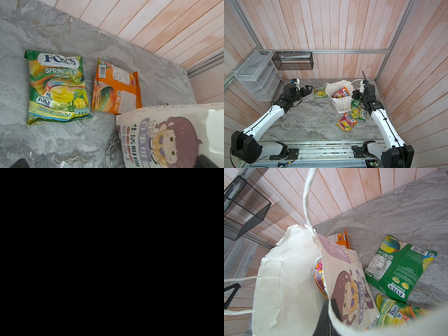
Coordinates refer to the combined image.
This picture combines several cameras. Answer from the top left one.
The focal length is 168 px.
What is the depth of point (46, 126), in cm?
32.9
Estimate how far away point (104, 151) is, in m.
0.376
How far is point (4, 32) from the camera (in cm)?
35.7
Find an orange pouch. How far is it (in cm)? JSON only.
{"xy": [116, 89], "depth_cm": 43.4}
